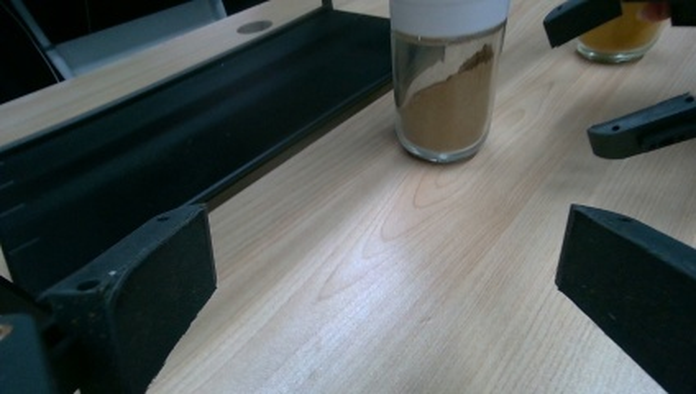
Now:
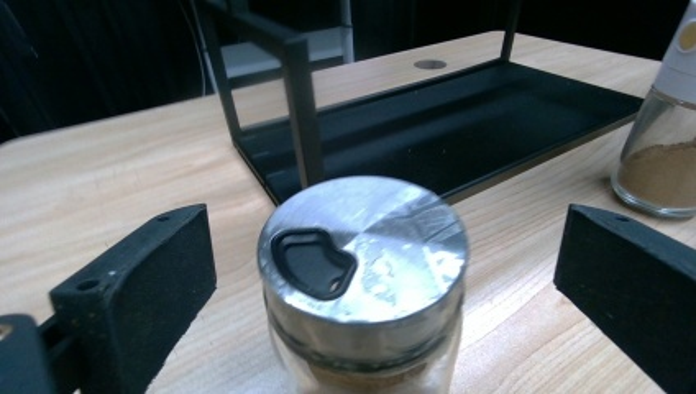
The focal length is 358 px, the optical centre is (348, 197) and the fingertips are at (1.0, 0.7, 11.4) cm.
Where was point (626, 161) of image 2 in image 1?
[401, 111]
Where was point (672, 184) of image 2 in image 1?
[435, 128]
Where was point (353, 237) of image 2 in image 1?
out of view
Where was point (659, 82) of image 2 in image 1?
[395, 21]
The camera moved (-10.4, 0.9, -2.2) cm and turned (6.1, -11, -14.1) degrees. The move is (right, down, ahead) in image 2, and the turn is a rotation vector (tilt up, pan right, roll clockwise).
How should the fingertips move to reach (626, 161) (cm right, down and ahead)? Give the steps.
Match in image 1: (401, 111)
Lens distortion: small
Without the rotation = (401, 111) rotated by (-6.1, 11, 14.1) degrees = (488, 171)
Disparity in x = 488 - 626 = -138 px
Pixels from centre = 488 - 348 = 140 px
Depth = (focal length * move right - pixels from centre * move ahead) / disparity = (358 * (-10.4) - 140 * (-2.2)) / (-138) = (-3723.2 - (-308)) / (-138) = -3415.2 / (-138) = 24.7 cm
Right of the camera ~ 19.4 cm
Down from the camera ~ -2.5 cm
From the fingertips = (right, down, depth) - fingertips = (19.4, -2.5, 24.7) - (1.0, 0.7, 11.4) = (18.4, -3.2, 13.3) cm
Between the fingers? no
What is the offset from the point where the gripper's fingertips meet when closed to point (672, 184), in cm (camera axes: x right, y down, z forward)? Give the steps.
Match in image 1: (435, 128)
Lens distortion: small
Without the rotation = (435, 128) rotated by (-6.1, 11, 14.1) degrees = (521, 196)
Disparity in x = 521 - 672 = -151 px
Pixels from centre = 521 - 348 = 173 px
Depth = (focal length * move right - pixels from centre * move ahead) / disparity = (358 * (-10.4) - 173 * (-2.2)) / (-151) = (-3723.2 - (-380.6)) / (-151) = -3342.6 / (-151) = 22.1 cm
Right of the camera ~ 20.3 cm
Down from the camera ~ -0.8 cm
From the fingertips = (right, down, depth) - fingertips = (20.3, -0.8, 22.1) - (1.0, 0.7, 11.4) = (19.3, -1.5, 10.7) cm
Between the fingers? no
